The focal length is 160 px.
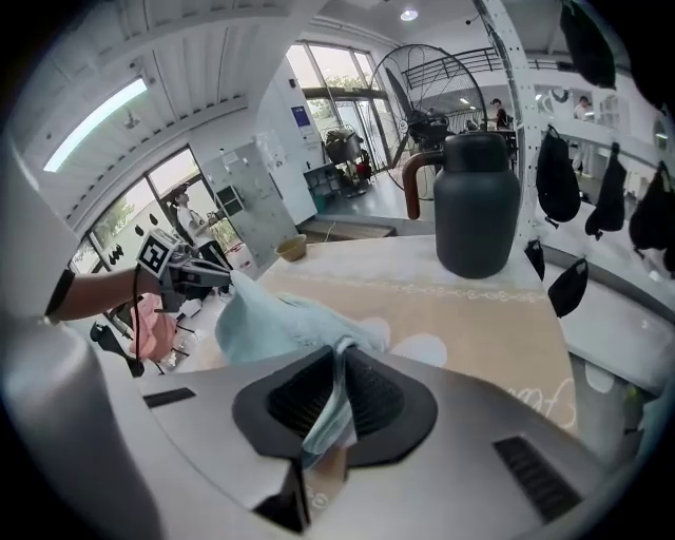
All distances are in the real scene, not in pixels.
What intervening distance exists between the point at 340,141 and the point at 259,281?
3.32 meters

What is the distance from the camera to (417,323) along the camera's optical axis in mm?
212

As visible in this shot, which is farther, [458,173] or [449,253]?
[449,253]

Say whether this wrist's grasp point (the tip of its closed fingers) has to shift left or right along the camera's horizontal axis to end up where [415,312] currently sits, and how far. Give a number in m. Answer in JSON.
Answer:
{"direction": "right", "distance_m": 0.122}

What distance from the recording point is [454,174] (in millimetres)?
177

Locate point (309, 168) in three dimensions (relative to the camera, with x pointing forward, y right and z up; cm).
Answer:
(299.6, -64.8, 208.9)

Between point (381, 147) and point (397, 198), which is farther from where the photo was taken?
point (381, 147)

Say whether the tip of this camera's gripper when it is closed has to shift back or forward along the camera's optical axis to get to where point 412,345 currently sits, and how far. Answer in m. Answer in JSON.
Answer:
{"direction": "forward", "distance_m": 0.082}

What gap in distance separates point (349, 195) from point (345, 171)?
73.2cm

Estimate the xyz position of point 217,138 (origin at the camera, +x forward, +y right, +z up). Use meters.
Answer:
(1.696, -1.919, 2.018)

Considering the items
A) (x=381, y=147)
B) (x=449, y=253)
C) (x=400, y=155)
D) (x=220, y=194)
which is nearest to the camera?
(x=449, y=253)

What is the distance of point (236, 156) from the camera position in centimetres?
192.0

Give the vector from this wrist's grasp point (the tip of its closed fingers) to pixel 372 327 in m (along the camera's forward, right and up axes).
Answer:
(0.125, 0.057, -0.039)

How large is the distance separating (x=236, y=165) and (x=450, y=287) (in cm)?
296.6

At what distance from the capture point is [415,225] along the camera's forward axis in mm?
1514

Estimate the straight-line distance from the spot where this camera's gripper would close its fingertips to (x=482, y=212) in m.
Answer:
0.24

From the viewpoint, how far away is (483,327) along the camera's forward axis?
16.5 centimetres

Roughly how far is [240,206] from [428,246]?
2724mm

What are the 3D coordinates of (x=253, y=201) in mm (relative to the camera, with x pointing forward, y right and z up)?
(2279, -1402, 1059)

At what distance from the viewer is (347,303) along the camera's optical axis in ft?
0.96

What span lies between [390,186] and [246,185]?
2.68 metres

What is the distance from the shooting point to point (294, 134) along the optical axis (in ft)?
8.45

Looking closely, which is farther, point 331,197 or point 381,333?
point 331,197

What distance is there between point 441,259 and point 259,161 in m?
2.96

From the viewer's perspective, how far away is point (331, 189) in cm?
338.1

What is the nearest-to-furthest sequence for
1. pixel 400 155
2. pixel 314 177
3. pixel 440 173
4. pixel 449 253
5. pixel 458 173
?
pixel 458 173 < pixel 440 173 < pixel 449 253 < pixel 400 155 < pixel 314 177

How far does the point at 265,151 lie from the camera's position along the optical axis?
2188 millimetres
